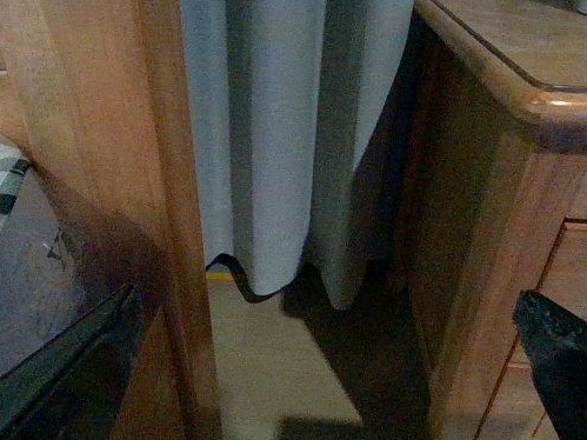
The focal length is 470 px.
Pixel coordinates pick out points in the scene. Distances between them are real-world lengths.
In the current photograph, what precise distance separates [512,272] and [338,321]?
0.471 meters

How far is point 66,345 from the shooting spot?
7.8 centimetres

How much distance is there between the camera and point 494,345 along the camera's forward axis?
0.421 metres

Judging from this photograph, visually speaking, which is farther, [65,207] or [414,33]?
[414,33]

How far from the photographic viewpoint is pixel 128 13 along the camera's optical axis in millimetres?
204

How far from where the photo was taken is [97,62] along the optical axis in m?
0.216

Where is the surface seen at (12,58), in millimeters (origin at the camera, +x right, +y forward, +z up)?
(-135, 218, 77)

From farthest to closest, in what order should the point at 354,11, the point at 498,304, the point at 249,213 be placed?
1. the point at 249,213
2. the point at 354,11
3. the point at 498,304

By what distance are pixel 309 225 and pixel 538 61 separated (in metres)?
0.554

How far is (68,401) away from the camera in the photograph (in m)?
0.074

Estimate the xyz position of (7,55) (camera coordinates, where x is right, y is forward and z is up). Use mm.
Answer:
(-137, 218, 78)

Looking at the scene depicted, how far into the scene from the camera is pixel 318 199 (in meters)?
0.794

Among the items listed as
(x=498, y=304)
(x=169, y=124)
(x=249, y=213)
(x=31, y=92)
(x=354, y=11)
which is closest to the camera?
(x=31, y=92)

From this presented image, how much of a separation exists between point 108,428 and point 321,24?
0.609 meters

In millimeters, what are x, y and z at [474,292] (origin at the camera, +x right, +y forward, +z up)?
(159, 417, -64)

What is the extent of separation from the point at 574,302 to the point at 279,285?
51.9 centimetres

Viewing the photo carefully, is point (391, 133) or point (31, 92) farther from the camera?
point (391, 133)

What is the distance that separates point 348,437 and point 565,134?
0.500 metres

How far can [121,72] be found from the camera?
21.9 cm

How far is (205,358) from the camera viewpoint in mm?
432

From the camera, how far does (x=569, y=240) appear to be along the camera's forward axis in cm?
35.5

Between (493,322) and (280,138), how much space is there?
38.5cm

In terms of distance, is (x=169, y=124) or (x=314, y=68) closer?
(x=169, y=124)
